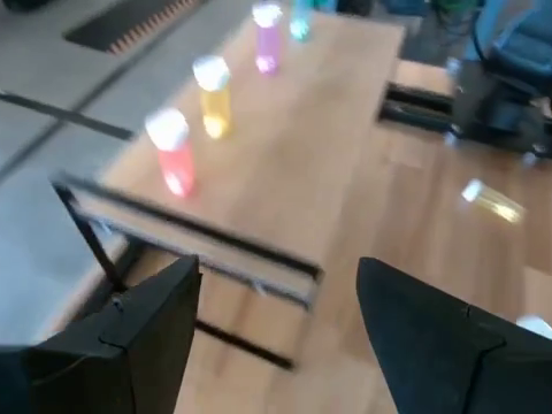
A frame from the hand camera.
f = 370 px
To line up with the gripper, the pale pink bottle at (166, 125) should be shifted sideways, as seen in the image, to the right.
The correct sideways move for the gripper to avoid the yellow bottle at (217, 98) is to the right.
